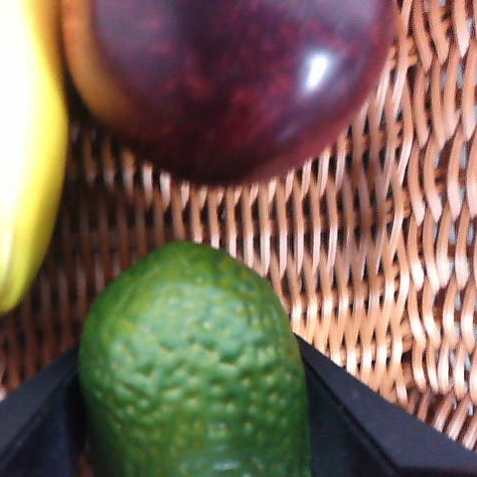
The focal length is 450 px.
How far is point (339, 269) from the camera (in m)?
0.14
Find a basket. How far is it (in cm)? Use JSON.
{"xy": [385, 249], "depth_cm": 14.1}
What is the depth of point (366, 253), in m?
0.14
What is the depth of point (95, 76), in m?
0.09
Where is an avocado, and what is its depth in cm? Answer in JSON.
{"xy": [195, 369], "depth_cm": 8.2}
